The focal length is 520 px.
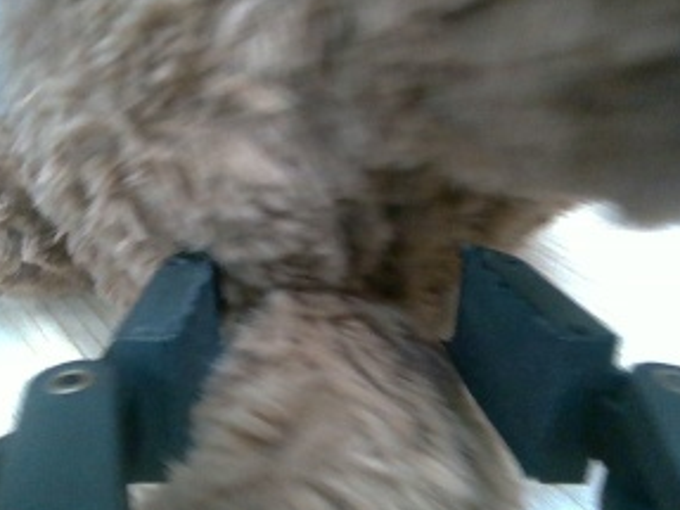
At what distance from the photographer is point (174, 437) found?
0.07 m

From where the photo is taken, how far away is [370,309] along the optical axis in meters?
0.09

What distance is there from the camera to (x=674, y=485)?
0.06 m

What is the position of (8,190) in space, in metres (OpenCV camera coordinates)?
(-0.089, -0.017, 0.130)

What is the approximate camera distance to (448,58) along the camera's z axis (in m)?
0.08

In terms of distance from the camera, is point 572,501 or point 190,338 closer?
point 190,338

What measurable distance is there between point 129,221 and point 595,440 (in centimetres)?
8.6

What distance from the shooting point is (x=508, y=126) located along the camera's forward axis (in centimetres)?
7.8

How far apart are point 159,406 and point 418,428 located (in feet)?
0.13

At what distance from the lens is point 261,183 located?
0.278ft

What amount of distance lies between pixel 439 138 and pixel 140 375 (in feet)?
0.19

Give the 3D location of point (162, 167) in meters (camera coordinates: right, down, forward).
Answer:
(-0.032, -0.016, 0.090)

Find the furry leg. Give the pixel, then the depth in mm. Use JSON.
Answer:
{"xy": [328, 281], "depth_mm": 91}

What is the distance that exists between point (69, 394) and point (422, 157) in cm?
6.2

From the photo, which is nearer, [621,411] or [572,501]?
[621,411]

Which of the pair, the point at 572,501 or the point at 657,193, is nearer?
the point at 657,193

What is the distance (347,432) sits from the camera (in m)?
0.08

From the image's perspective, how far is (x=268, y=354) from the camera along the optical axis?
8.2 cm
